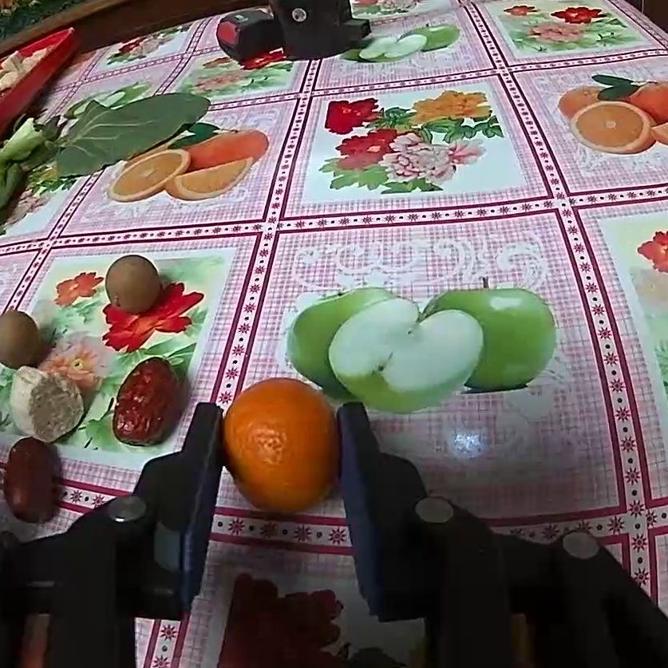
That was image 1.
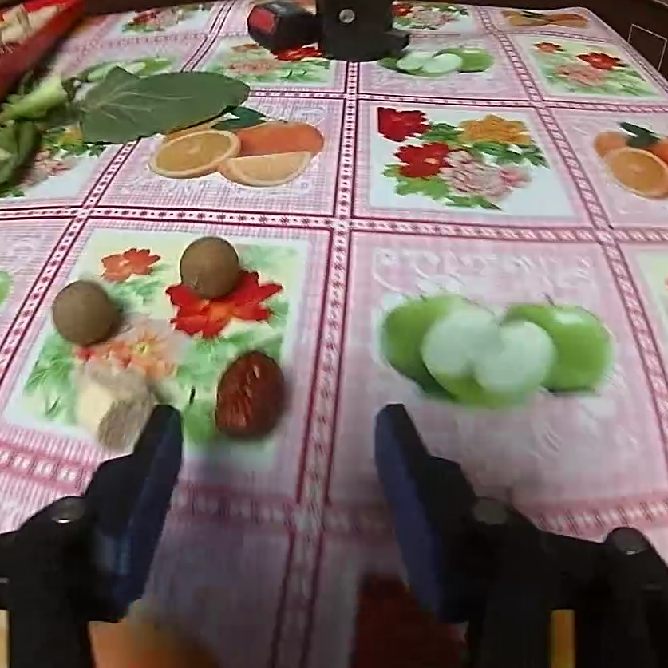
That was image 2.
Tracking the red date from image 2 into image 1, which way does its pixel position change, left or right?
Left.

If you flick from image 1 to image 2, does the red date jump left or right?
Right.

